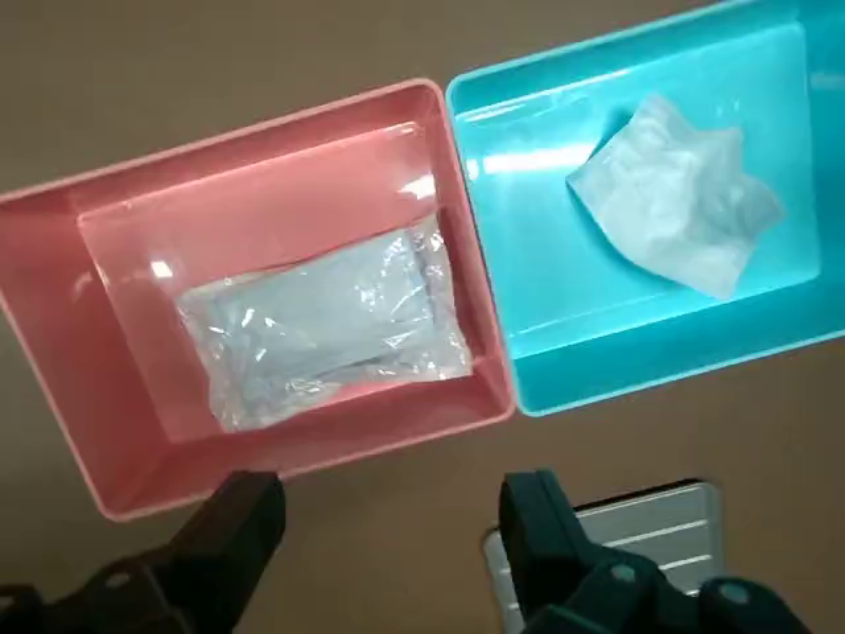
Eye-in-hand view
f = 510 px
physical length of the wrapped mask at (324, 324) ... 225 mm
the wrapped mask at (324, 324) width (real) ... 113 mm
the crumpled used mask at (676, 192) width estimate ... 156 mm
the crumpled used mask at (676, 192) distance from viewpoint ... 415 mm
